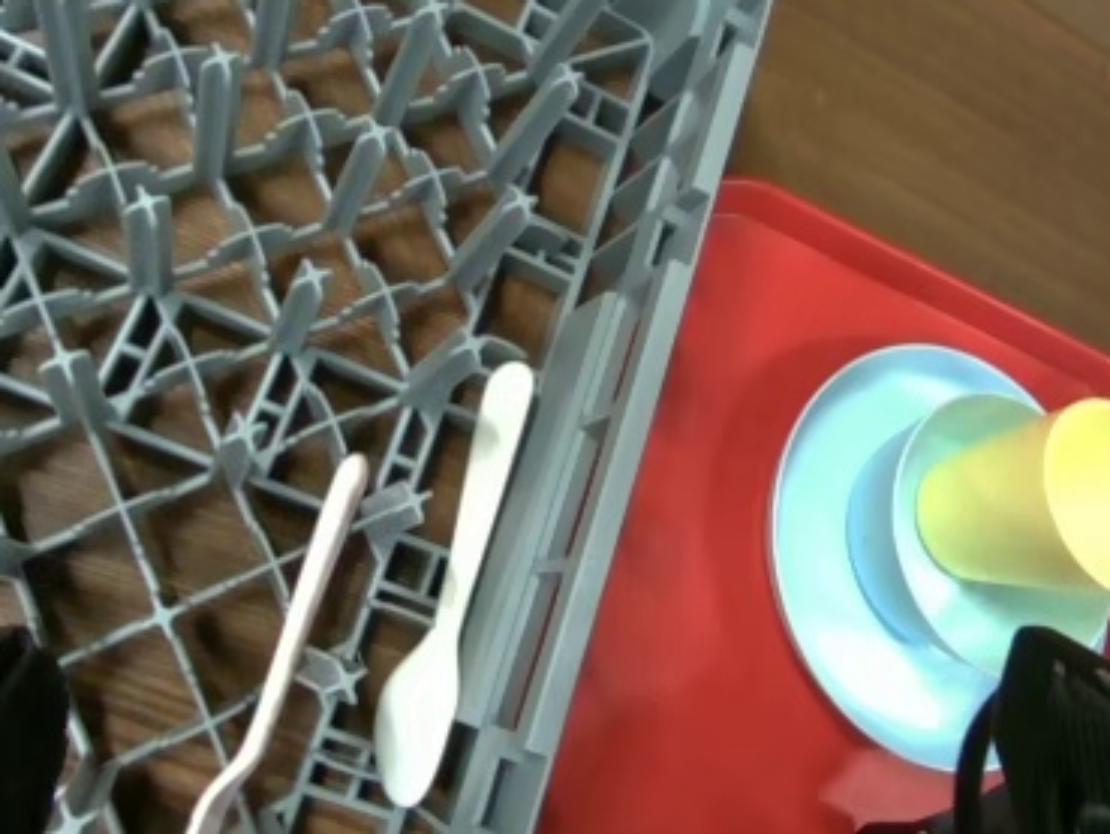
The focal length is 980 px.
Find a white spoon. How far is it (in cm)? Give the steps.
Position in the image: (425, 681)
Opposite edges: (391, 797), (515, 362)
Apparent size = sqrt((515 - 391)^2 + (797 - 362)^2) = 452 px
True size ≈ 15.5 cm
Depth = focal length * true size / apparent size = 980 * 15.5 / 452 = 33.6 cm
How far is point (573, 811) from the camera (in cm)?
36.5
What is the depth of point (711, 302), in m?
0.443
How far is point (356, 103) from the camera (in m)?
0.406
